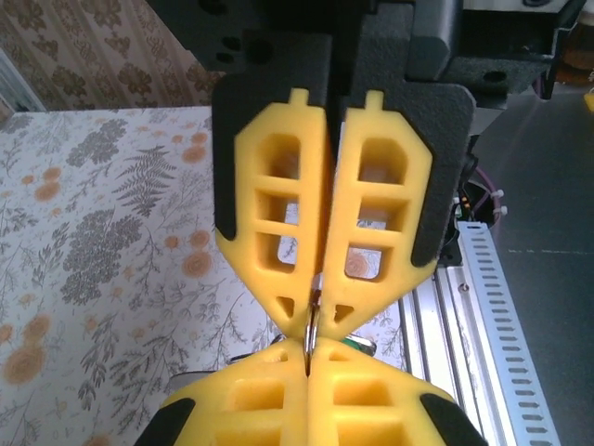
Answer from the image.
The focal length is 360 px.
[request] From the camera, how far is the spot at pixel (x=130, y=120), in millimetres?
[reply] 676 mm
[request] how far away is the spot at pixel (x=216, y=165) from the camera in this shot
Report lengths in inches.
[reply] 3.4 in
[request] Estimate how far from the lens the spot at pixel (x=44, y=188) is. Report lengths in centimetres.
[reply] 58.2 cm
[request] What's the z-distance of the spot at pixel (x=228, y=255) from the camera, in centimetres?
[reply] 9.2 cm
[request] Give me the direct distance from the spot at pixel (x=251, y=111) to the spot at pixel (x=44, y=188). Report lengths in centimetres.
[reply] 64.5 cm
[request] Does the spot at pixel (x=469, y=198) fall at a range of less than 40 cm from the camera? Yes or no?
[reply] no
